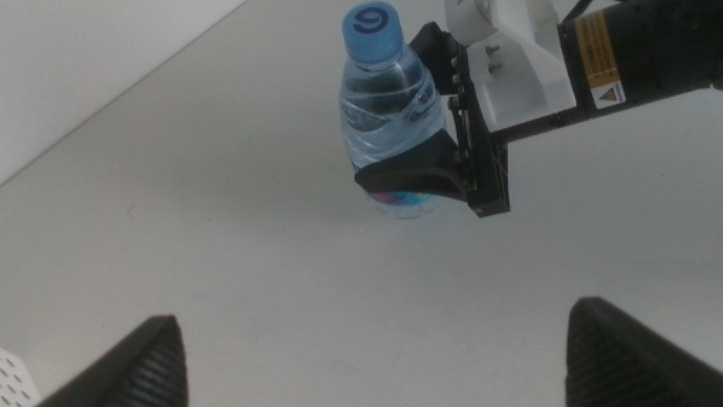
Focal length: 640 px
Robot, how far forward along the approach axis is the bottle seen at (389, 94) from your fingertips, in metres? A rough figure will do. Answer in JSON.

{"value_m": 0.25}

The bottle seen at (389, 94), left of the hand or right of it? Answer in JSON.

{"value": "right"}

